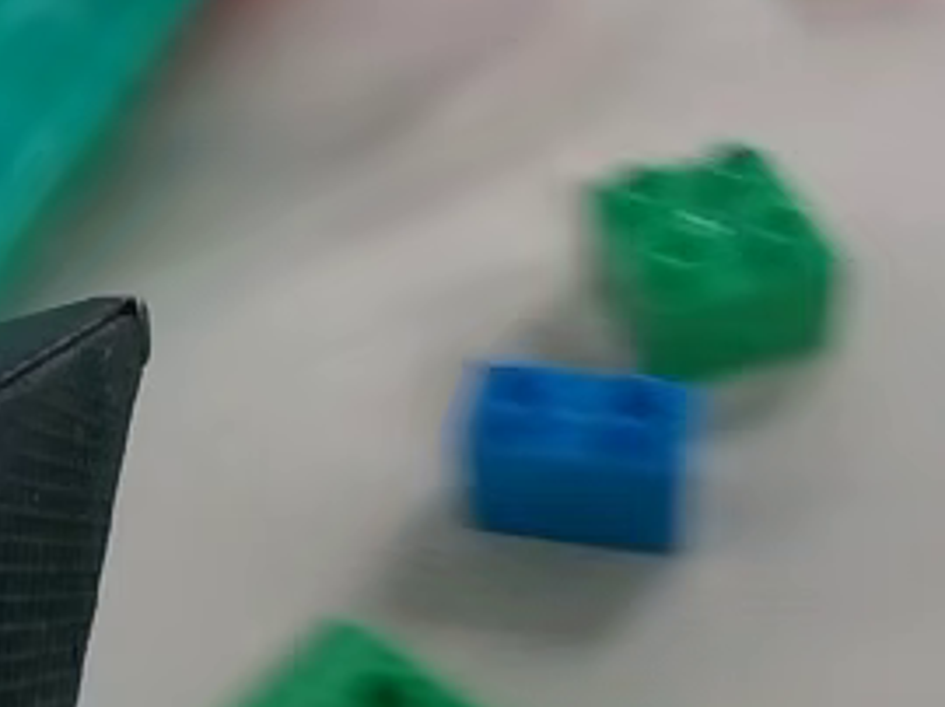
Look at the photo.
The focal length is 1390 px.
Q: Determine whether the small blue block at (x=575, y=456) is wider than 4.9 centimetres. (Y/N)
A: N.
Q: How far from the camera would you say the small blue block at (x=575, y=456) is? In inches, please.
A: About 7.5 inches from the camera.
